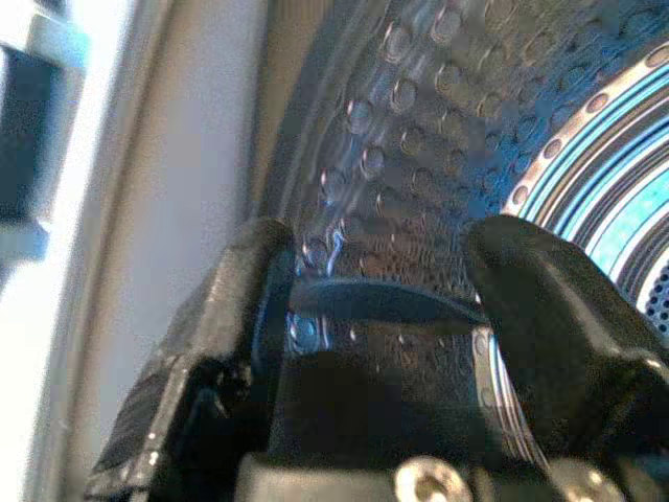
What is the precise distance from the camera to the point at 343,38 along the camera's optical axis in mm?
261

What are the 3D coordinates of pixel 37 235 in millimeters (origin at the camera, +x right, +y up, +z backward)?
(-130, 5, -182)

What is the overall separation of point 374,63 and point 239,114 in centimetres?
13.2

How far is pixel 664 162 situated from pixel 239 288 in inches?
23.17

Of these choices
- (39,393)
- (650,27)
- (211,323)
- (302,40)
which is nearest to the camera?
(211,323)

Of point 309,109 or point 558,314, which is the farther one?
point 309,109

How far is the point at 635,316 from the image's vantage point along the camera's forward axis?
6.2 centimetres

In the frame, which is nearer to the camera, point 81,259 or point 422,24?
point 81,259

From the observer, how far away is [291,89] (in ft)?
0.792

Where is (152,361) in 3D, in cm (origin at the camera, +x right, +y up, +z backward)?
(-2.6, -1.6, -6.0)

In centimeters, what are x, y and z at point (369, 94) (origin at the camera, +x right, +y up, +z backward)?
(2.5, 11.3, -31.1)

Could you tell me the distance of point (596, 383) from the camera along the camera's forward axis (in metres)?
0.059

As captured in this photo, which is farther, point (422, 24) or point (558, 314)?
point (422, 24)

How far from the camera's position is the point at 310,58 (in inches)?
9.72

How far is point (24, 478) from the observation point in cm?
15.9

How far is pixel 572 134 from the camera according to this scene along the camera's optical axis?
0.486 meters

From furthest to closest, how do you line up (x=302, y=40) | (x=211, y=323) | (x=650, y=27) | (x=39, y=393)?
1. (x=650, y=27)
2. (x=302, y=40)
3. (x=39, y=393)
4. (x=211, y=323)

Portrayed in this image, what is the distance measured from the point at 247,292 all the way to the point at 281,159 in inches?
7.84

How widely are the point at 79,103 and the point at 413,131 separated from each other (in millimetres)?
269

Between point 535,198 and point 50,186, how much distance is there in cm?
48.8

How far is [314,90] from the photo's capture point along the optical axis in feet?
0.854

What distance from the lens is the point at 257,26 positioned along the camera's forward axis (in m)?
0.205
